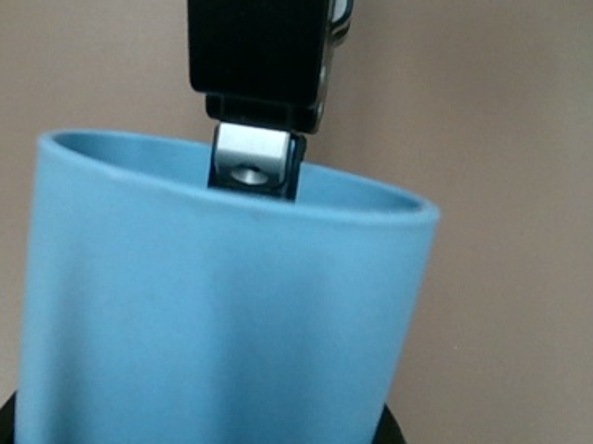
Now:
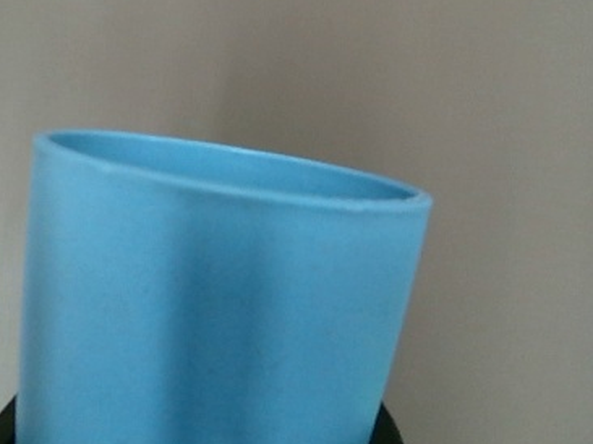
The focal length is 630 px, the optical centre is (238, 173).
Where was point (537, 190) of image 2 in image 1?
[552, 441]
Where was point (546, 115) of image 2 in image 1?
[553, 361]
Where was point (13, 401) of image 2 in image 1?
on the gripper
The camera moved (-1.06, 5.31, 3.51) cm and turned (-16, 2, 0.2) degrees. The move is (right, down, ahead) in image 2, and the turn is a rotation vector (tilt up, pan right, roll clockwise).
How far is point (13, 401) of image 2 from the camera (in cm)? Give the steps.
Same point in image 1: it moves with the camera, so can't triangulate
Estimated depth: about 14.5 cm
